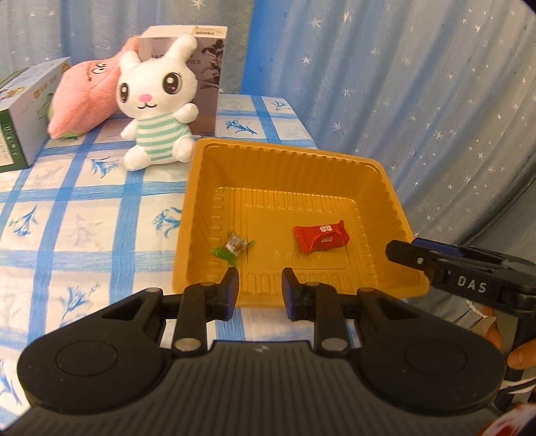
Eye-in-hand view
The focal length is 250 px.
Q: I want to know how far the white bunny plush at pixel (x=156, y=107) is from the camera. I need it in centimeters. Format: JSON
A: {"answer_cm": 29.4}
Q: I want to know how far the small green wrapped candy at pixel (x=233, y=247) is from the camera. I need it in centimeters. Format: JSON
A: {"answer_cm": 27.9}
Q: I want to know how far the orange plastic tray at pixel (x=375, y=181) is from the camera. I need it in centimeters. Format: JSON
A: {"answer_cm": 35.0}
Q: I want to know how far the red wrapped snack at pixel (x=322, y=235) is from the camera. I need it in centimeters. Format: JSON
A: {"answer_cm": 29.7}
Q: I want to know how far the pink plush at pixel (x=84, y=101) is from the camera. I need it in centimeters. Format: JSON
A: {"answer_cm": 31.4}
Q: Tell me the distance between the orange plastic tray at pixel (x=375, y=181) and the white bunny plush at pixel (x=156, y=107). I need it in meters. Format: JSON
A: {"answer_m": 0.332}
